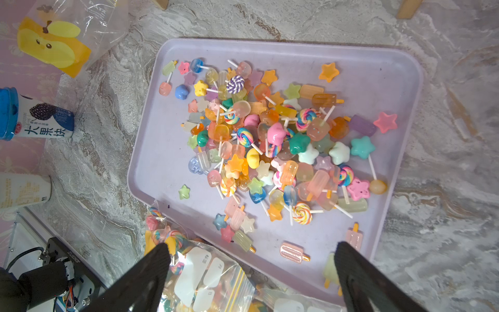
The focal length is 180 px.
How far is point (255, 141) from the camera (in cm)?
22.2
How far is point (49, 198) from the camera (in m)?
0.44
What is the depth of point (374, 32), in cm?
20.3
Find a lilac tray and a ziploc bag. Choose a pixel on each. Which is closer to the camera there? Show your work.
Lilac tray: pixel (378, 82), depth ≈ 19.5 cm
Ziploc bag: pixel (68, 31), depth ≈ 32.3 cm
Comparison: 19.5 < 32.3
Closer to the camera: lilac tray
